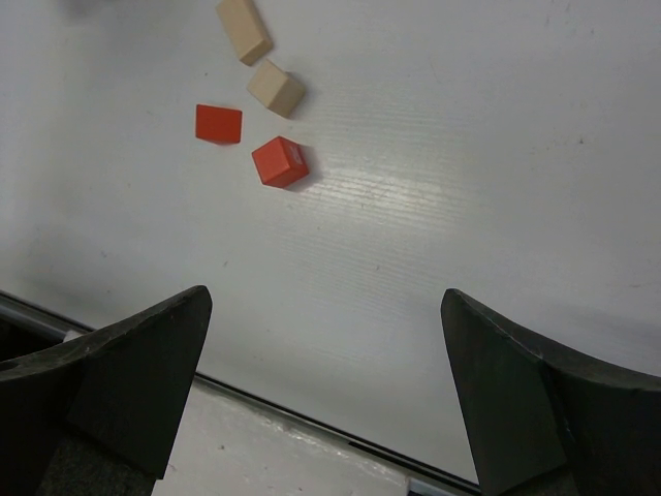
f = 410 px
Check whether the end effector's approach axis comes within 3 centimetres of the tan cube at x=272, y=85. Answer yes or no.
no
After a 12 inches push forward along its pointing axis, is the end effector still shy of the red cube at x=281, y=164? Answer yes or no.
no
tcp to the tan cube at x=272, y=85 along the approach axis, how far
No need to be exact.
22 centimetres more.
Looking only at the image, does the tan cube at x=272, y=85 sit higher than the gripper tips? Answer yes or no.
Yes.
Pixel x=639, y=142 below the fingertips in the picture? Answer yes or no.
No.
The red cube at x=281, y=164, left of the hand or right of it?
The red cube at x=281, y=164? left.
